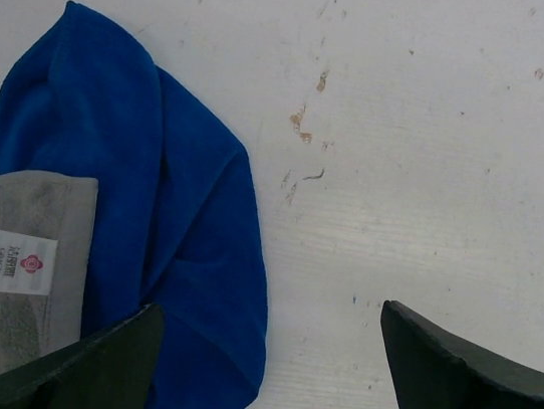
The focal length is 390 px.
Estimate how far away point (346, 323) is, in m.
0.28
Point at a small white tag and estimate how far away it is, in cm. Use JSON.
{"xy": [5, 260], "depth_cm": 19.0}
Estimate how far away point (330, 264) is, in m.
0.27
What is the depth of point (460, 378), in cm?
8.2
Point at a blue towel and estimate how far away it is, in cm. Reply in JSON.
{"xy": [85, 109], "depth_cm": 23.1}
